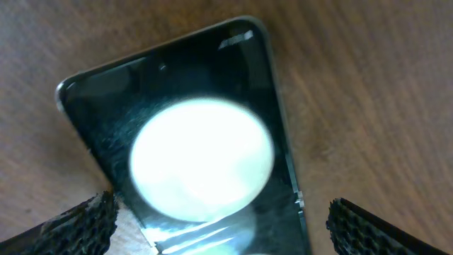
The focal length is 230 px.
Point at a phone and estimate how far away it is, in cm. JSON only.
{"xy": [213, 64], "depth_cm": 9.0}
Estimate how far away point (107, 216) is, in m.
0.089
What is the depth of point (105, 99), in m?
0.088
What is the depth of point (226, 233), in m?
0.121
